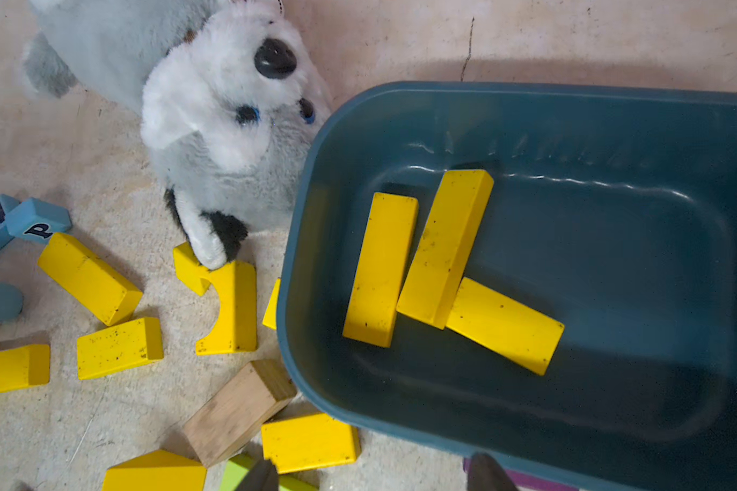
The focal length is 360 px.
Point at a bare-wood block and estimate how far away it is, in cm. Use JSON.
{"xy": [260, 391], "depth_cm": 21.7}
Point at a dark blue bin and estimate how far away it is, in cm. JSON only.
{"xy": [678, 226], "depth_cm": 20.6}
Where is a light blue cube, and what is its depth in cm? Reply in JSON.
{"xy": [38, 219], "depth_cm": 28.4}
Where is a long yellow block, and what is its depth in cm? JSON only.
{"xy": [464, 192], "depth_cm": 21.7}
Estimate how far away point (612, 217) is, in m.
0.214
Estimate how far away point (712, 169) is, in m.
0.182
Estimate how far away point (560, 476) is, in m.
0.147
